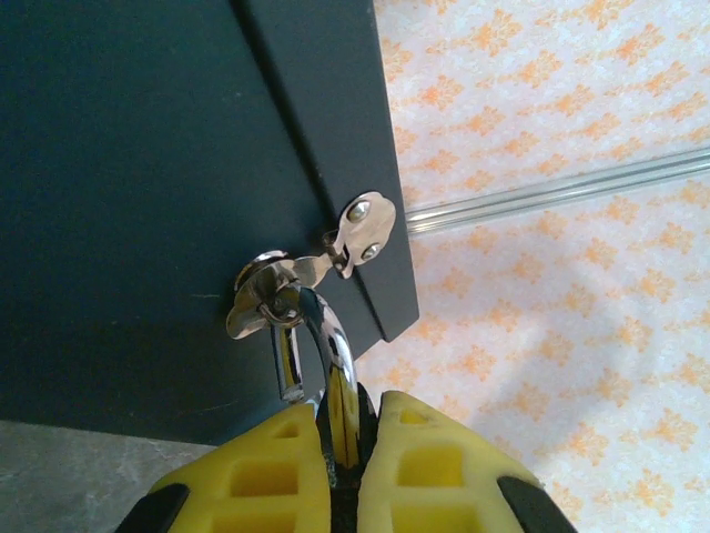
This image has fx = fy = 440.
**How far away from the viewer does the thin chrome shackle at (x=336, y=372) sit? Measure in cm. Just the number.**
8.3

**whether the spot at (x=657, y=501) is farther from the viewer than the spot at (x=262, y=482)**
yes

**How far from the camera would you say the spot at (x=428, y=170) is? Measure in cm. Just the number.**
70.2

**Need the farther of the spot at (x=459, y=469) and the spot at (x=527, y=465) from the camera.**
spot at (x=527, y=465)

**how far away is the spot at (x=509, y=410) from the camera in this shot
Measure in cm. Just the number.**
67.1

